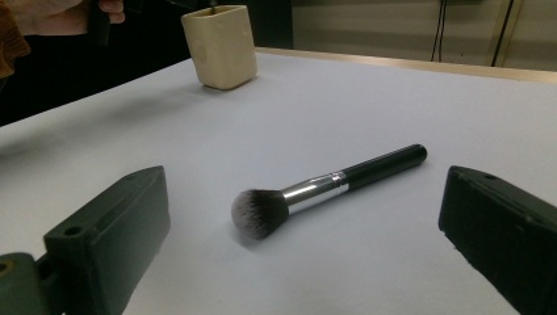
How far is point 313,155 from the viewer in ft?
0.889

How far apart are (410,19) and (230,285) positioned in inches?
58.89

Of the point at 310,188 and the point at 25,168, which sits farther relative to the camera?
the point at 25,168

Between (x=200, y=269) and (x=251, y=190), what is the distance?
0.061m

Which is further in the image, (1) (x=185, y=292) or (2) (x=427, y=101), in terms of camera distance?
(2) (x=427, y=101)

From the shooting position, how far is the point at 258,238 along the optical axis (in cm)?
19.4

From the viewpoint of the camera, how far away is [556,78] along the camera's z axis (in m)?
0.369

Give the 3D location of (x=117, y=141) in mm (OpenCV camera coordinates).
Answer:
(-200, -20, 354)

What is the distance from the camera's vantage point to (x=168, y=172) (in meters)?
0.283

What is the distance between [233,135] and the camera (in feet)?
1.067

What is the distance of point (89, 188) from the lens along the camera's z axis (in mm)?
279

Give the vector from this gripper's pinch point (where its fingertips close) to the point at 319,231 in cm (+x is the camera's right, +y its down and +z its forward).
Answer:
(2.0, 4.5, 8.5)

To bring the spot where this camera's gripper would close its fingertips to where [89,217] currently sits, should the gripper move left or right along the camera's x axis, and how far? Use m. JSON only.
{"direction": "left", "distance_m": 0.049}

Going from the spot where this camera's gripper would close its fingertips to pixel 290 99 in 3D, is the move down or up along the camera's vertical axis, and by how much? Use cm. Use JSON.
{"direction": "up", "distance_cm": 8.4}

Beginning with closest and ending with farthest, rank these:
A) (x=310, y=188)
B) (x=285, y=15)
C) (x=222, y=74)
(x=310, y=188)
(x=222, y=74)
(x=285, y=15)

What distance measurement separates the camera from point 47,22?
346mm

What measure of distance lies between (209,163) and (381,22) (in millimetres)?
1425

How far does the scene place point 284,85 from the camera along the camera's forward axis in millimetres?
429

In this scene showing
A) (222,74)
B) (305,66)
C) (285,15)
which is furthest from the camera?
(285,15)

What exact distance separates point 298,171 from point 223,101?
206 millimetres

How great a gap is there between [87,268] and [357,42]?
1.672 metres

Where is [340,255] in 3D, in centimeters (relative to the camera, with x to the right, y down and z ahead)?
(4.0, 6.2, 18.0)

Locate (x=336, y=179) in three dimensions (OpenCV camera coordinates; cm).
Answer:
(4.5, 1.7, 21.5)

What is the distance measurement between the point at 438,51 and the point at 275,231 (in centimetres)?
144.6

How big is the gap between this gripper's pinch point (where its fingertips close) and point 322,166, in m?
0.146

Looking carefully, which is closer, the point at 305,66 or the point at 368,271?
the point at 368,271

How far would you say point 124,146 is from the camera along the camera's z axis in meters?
0.341
